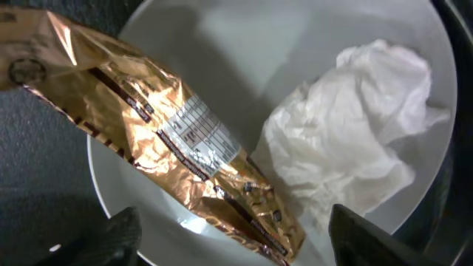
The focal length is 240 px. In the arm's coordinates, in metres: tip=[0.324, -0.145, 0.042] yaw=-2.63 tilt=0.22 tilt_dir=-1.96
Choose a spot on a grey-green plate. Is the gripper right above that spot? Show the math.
Grey-green plate: at (244, 44)
Where the gripper would land: (220, 163)
Offset right in the image ≈ 0.013 m
Offset up in the image ≈ 0.066 m
Image right, in the arm's axes = (cos(yaw), sin(yaw)) = (cos(-2.63), sin(-2.63)) = (-0.872, -0.490)
Image up, in the arm's axes = (-sin(yaw), cos(yaw)) = (0.490, -0.872)
Move = offset right * image right + offset up * image up = 0.013 * (-0.872, -0.490) + 0.066 * (0.490, -0.872) = (0.021, -0.064) m
Goal = tip + move = (0.324, -0.145) + (0.021, -0.064) = (0.345, -0.209) m
Length of the move = sqrt(0.021^2 + (-0.064)^2) = 0.067 m
Lined up (within 0.02 m)? 0.067 >= 0.02, so no
